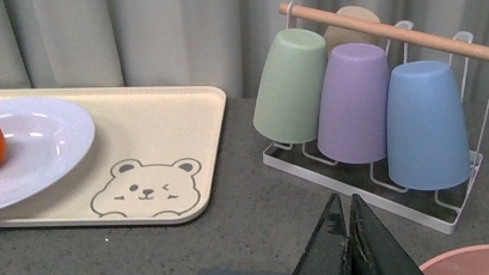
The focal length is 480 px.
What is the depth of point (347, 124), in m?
0.463
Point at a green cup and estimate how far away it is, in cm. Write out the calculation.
Location: (286, 117)
Endpoints: (283, 143), (297, 29)
Apparent span = √((297 - 283)² + (143 - 29)²) = 115 px
True span ≈ 12.2 cm
Depth = focal length × true span / apparent span = 480 × 12.2 / 115 = 50.9 cm
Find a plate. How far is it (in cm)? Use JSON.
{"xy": [47, 129], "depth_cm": 62.1}
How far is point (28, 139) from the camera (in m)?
0.615
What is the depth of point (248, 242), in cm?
46.8
